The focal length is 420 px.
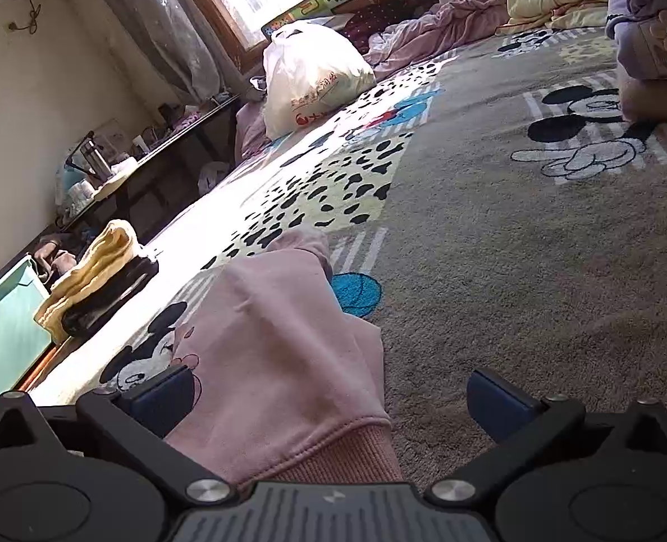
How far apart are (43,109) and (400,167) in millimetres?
2136

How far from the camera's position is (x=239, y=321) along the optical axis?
0.271 meters

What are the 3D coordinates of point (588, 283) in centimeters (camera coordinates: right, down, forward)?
(14.9, 0.7, 21.2)

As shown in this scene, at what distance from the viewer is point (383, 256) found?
0.361 m

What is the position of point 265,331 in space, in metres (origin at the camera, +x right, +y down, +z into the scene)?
(-0.041, 0.036, 0.248)

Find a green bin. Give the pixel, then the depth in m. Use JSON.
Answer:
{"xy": [0, 340], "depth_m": 1.057}

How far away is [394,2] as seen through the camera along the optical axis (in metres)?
1.464

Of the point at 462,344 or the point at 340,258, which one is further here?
the point at 340,258

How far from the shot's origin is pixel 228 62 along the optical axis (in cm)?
189.2

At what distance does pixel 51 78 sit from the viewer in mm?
1742

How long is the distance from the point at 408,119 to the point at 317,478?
636mm

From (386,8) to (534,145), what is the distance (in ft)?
4.464

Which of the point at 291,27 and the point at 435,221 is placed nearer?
the point at 435,221

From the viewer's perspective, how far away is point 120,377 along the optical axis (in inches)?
17.36

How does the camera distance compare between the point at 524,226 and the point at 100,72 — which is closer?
the point at 524,226

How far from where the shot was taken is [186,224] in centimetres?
97.8

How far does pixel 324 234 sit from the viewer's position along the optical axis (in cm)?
46.0

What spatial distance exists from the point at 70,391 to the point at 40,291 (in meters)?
0.973
